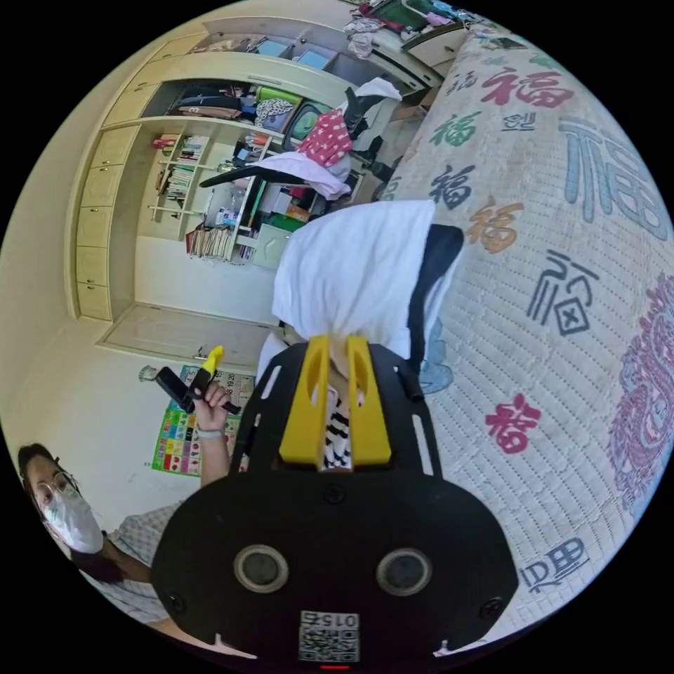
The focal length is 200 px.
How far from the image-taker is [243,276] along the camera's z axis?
2201 millimetres

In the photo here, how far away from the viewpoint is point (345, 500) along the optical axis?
0.043m

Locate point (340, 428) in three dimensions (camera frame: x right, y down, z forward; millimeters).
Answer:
(3, 91, 200)

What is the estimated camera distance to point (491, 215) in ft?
0.457

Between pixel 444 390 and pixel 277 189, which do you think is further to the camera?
pixel 277 189

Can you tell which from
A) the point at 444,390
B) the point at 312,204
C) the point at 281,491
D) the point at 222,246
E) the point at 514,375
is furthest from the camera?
the point at 312,204

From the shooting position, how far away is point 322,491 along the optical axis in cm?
4.5

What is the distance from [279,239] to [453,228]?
1.813 meters

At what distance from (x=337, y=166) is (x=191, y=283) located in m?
2.338

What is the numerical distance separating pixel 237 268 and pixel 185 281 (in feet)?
2.323

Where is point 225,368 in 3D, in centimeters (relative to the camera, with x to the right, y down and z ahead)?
(-110.0, 24.6, 175.1)

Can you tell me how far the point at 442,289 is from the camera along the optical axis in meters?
0.174

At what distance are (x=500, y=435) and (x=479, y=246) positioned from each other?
174 millimetres

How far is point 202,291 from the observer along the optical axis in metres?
2.118

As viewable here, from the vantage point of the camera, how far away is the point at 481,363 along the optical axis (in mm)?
147

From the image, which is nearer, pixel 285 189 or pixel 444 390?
pixel 444 390

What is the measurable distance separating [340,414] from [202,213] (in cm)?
244.7

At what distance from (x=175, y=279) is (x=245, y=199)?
1436mm

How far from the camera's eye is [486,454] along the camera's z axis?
0.124m

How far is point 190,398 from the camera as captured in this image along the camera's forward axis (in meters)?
0.322

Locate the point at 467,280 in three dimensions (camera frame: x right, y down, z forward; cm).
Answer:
(12.8, -6.2, 16.6)

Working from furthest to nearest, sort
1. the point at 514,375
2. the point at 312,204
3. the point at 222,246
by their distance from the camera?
the point at 312,204 > the point at 222,246 > the point at 514,375

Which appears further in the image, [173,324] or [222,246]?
[173,324]
